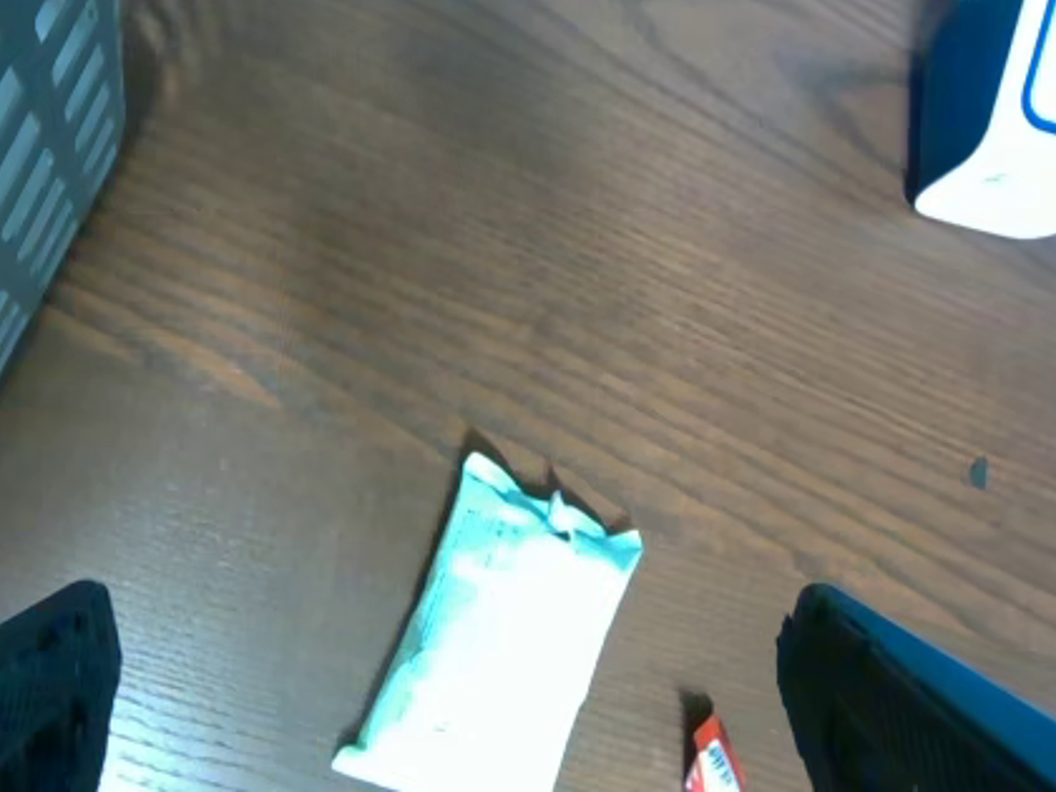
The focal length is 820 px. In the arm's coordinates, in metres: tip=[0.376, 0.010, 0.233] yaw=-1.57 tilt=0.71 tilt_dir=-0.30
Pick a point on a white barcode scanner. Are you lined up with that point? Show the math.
White barcode scanner: pixel (1054, 38)
Where the gripper would land if it went straight down: (287, 547)
Error right in the image: about 0.324 m
Error up in the image: about 0.229 m
Image right, in the arm's axes = (cos(yaw), sin(yaw)) = (cos(-1.57), sin(-1.57)) = (0.001, -1.000)
Image up, in the arm's axes = (-sin(yaw), cos(yaw)) = (1.000, 0.001)
Move = error right * image right + error up * image up = 0.324 * (0.001, -1.000) + 0.229 * (1.000, 0.001) = (0.229, -0.324) m
New position = tip + move = (0.376, 0.010) + (0.229, -0.324) = (0.605, -0.314) m
Distance to move = sqrt(0.229^2 + (-0.324)^2) = 0.397 m
Lined up (within 0.02 m)? 0.397 >= 0.02, so no
